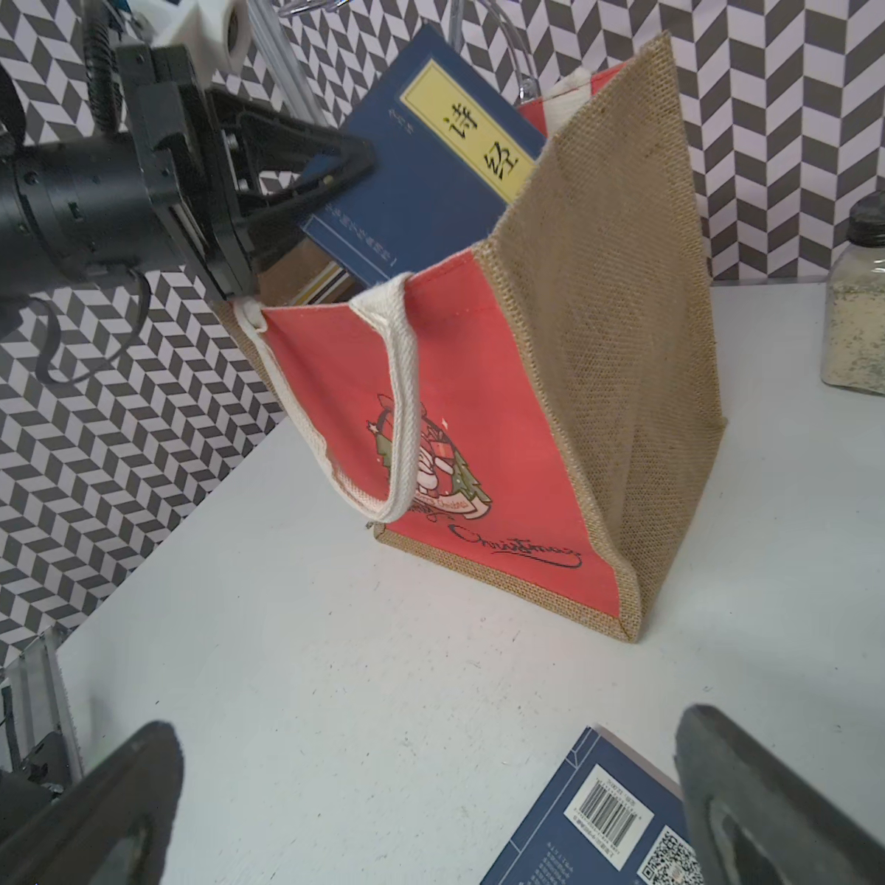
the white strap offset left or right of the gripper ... 0.3 centimeters left.
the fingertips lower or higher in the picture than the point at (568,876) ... Higher.
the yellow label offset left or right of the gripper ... 2.7 centimeters right.
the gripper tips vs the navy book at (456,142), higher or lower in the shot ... Lower.
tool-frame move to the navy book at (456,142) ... 3.9 centimeters right, 11.0 centimeters up, 25.4 centimeters forward.
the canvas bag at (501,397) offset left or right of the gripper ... 5.1 centimeters right.
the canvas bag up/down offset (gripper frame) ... 1.1 centimeters up.
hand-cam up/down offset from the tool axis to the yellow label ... 12.9 centimeters up.
